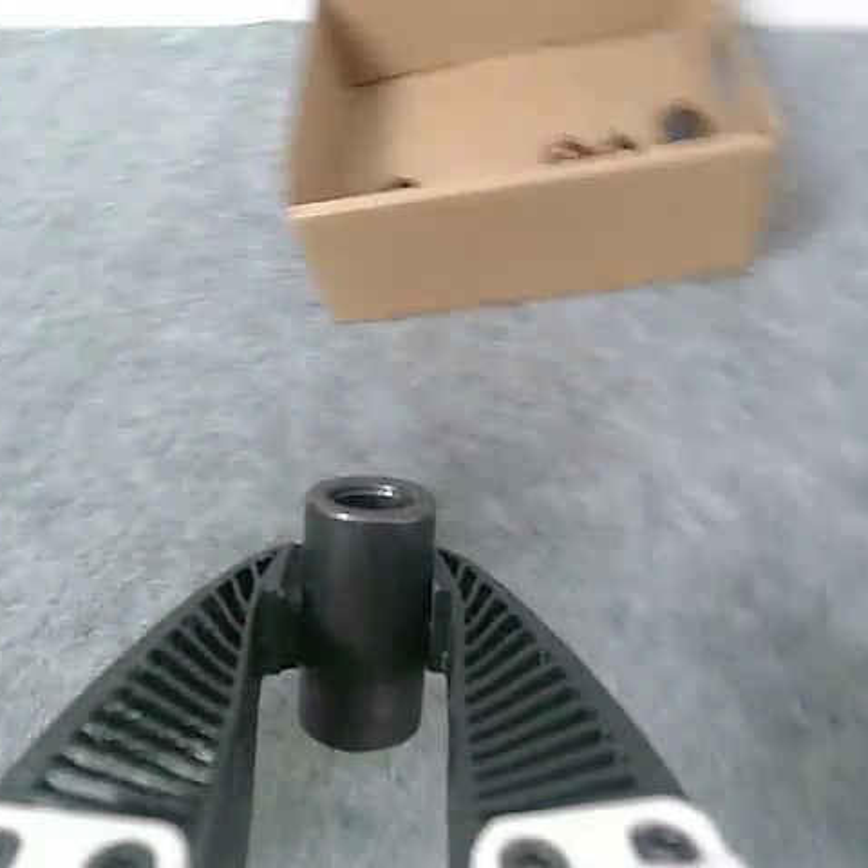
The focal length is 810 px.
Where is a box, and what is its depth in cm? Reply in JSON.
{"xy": [431, 203], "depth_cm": 31.9}
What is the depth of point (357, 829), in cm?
26.3
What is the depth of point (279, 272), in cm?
41.0
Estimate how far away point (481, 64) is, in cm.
46.3
